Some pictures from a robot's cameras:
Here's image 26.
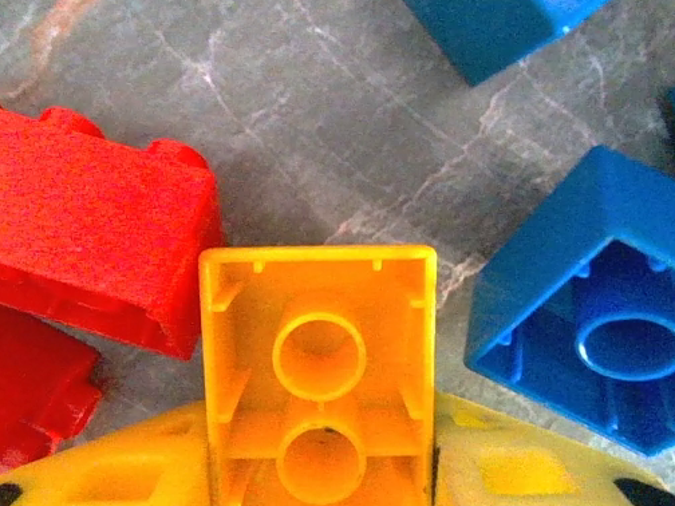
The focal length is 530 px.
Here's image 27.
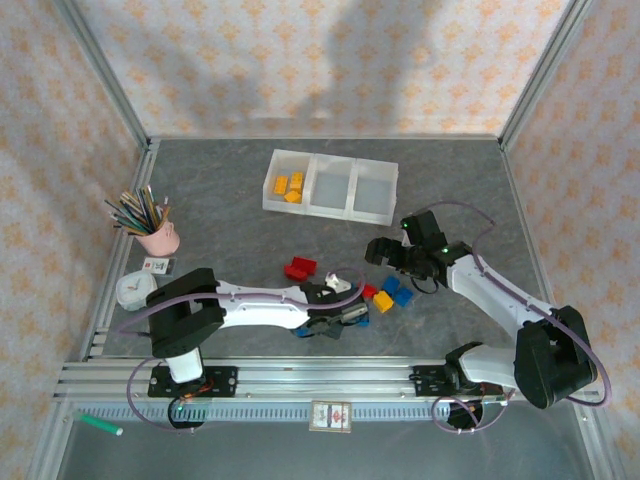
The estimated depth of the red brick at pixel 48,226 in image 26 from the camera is 65 mm.
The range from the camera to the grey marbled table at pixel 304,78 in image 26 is 89 mm.
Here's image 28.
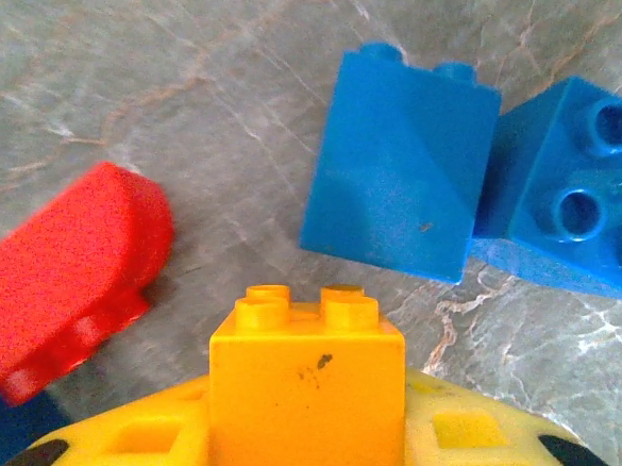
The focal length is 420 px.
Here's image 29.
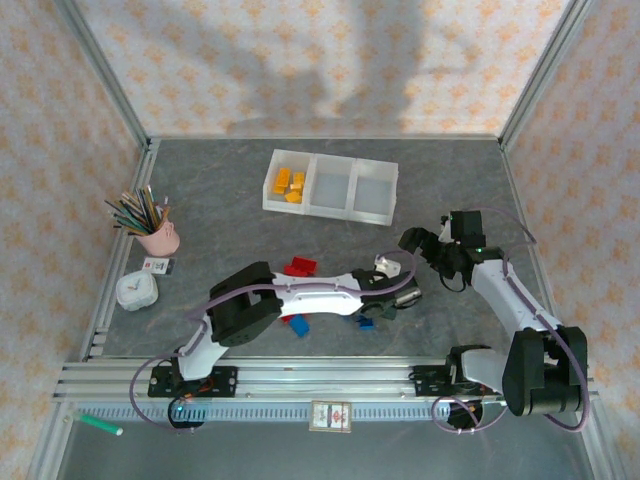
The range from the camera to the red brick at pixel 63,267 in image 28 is 73 mm.
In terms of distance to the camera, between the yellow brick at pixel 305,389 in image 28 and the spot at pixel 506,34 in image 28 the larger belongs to the spot at pixel 506,34 in image 28.
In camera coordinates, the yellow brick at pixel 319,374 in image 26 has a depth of 77 mm.
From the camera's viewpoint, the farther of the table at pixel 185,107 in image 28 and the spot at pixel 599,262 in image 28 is the table at pixel 185,107 in image 28.
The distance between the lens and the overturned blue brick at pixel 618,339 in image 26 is 76 mm.
